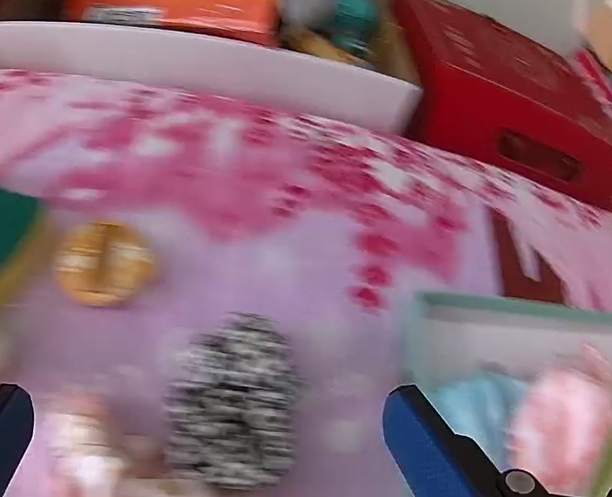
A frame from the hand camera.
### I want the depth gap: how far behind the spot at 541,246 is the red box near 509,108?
8.6 centimetres.

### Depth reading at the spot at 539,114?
44.7 centimetres.

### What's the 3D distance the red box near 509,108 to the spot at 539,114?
4.4 centimetres.

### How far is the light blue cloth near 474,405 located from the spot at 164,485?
15.4 centimetres.

